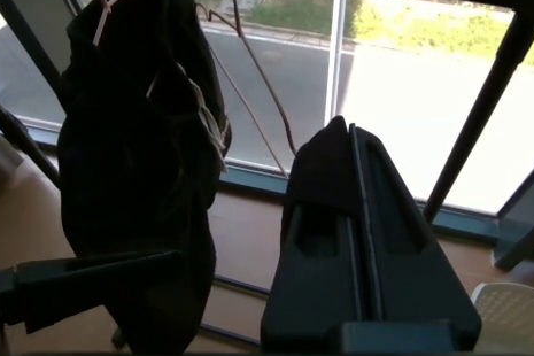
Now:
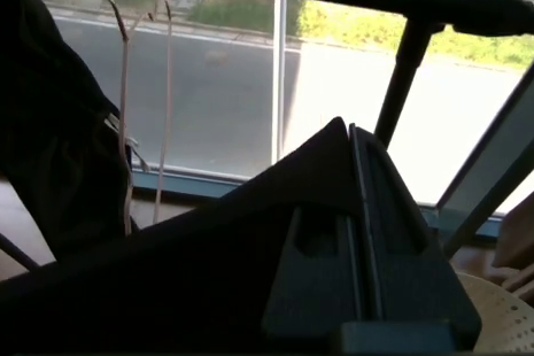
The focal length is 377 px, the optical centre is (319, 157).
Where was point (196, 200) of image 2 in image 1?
[256, 192]
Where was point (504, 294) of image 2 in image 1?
out of view
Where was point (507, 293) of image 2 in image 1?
out of view
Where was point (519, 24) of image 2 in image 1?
out of view
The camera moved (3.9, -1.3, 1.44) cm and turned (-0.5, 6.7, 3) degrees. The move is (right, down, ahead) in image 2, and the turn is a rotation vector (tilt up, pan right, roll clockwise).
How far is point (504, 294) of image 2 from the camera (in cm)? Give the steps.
In image 1: out of view, so can't triangulate
Estimated depth ≈ 74.7 cm
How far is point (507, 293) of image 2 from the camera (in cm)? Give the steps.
In image 1: out of view, so can't triangulate
Estimated depth ≈ 74.5 cm
